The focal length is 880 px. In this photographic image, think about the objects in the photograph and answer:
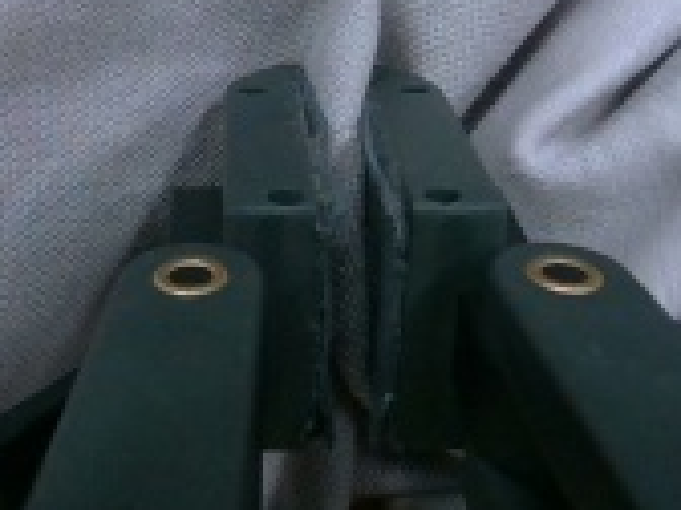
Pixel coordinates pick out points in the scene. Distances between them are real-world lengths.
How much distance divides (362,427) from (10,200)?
0.05 metres

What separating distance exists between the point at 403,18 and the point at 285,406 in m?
0.06

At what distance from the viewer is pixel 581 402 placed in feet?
0.21

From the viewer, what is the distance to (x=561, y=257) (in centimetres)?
8.2

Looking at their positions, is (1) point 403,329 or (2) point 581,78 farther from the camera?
(2) point 581,78

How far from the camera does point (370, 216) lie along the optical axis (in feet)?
0.31

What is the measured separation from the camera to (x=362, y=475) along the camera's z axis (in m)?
0.10

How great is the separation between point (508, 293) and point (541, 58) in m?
0.07

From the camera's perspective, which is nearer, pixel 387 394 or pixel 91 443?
pixel 91 443

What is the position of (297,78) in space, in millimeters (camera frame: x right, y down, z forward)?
(-6, -22, 110)

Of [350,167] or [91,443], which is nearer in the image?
[91,443]

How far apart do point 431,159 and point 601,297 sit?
25 mm

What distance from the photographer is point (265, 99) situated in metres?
0.10

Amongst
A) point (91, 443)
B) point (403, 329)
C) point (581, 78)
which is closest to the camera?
point (91, 443)

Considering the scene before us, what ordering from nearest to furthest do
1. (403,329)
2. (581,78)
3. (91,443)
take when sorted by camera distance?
(91,443), (403,329), (581,78)

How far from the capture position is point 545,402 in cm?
7.0

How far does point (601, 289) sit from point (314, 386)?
29mm

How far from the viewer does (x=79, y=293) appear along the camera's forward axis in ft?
0.33

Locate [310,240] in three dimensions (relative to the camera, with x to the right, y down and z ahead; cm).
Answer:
(-0.3, -0.1, 8.5)

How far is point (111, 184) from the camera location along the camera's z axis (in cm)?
10.1

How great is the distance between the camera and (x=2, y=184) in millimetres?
94

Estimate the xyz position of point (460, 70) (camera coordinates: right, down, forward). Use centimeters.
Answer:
(1.6, -2.6, 12.2)
